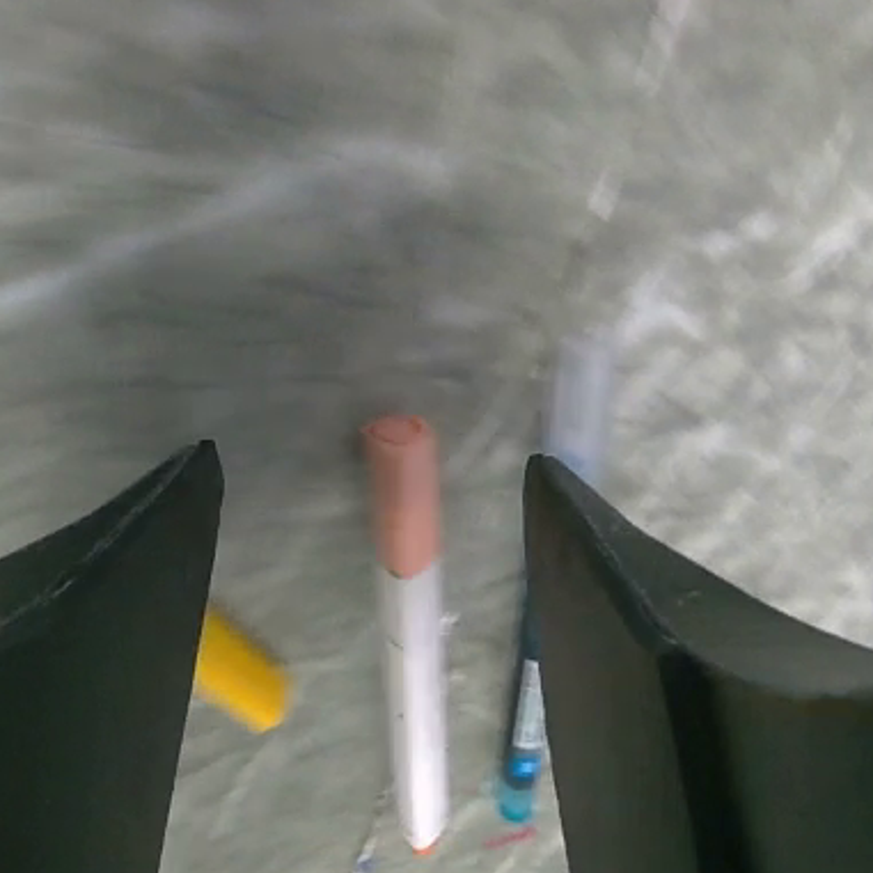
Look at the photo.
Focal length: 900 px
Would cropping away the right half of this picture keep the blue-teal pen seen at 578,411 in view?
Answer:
no
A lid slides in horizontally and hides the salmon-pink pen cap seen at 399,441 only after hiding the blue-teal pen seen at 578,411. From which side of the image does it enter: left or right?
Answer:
right
